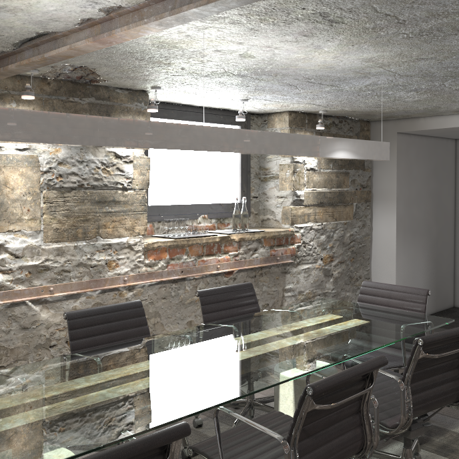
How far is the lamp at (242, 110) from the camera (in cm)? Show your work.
Endpoints: (244, 98), (240, 121)
Real size ≈ 18.7 cm
Size in pixels = √((244 - 240)² + (121 - 98)²) = 23 px
Focal length ≈ 590 px
Depth = focal length · real size / size in pixels = 590 · 18.7 / 23 = 479.7 cm
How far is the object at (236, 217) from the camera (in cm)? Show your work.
Endpoints: (236, 198), (236, 232)
Real size ≈ 29.0 cm
Size in pixels = 232 - 198 = 34 px
Depth = focal length · real size / size in pixels = 590 · 29.0 / 34 = 503.2 cm
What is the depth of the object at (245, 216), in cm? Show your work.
Endpoints: (244, 197), (244, 231)
Real size ≈ 29.8 cm
Size in pixels = 231 - 197 = 34 px
Depth = focal length · real size / size in pixels = 590 · 29.8 / 34 = 517.1 cm
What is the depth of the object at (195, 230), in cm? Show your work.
Endpoints: (186, 229), (208, 230)
Real size ≈ 18.0 cm
Size in pixels = √((208 - 186)² + (230 - 229)²) = 22 px
Depth = focal length · real size / size in pixels = 590 · 18.0 / 22 = 482.7 cm
